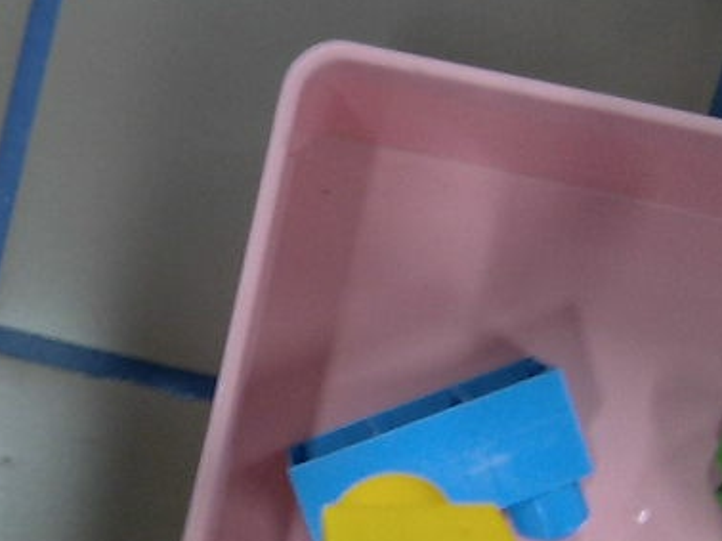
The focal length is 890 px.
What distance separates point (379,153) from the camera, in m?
0.319 m
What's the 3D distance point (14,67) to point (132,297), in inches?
3.6 in
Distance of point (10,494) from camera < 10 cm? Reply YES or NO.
NO
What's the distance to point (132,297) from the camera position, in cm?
31.5 cm
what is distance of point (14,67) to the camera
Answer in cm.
30.7 cm
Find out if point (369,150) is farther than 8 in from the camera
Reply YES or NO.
YES
